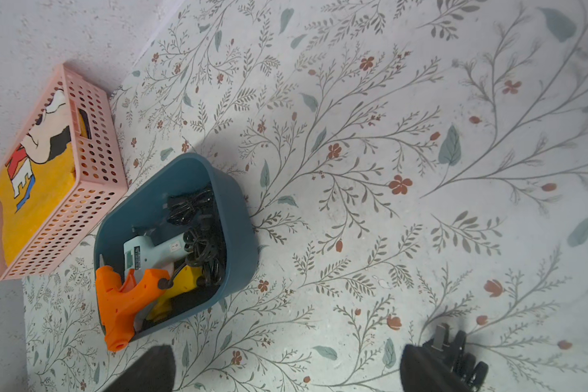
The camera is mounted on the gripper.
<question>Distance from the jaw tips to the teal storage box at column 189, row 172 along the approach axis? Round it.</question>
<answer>Around 0.26 m forward.</answer>
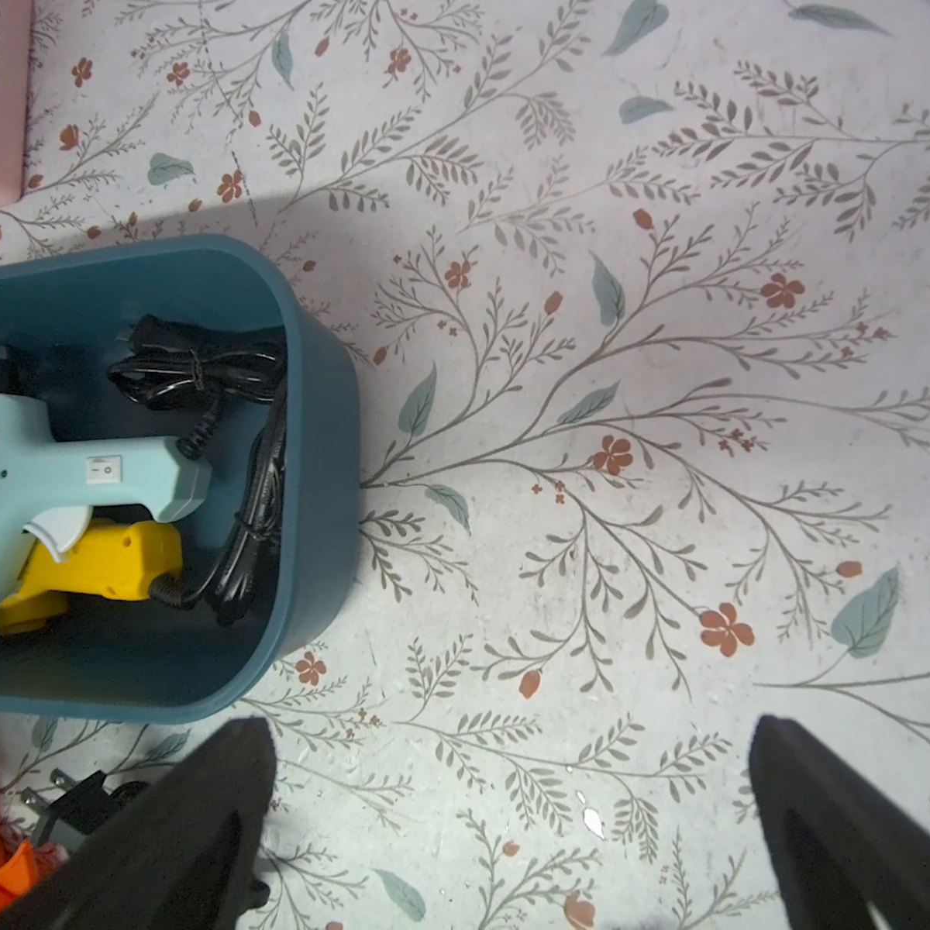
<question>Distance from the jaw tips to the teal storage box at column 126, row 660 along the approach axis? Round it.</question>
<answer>Around 0.10 m forward.</answer>
